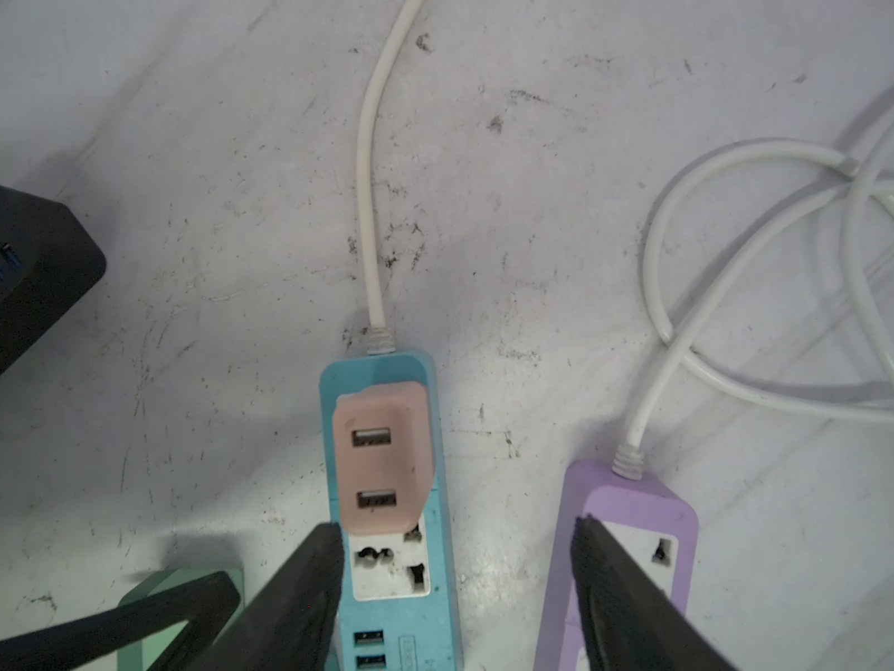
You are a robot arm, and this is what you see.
the purple strip seen at (627, 516) left/right from fingers: 76 millimeters to the right
the purple strip seen at (627, 516) forward offset from the gripper tips along the tool axis: 46 millimeters
TCP lateral offset to the blue socket strip seen at (396, 586): 22 millimeters to the left
required lateral move for the pink plug seen at (379, 459): Left
Cam-frame end effector up/down to face the blue socket strip seen at (396, 586): Down
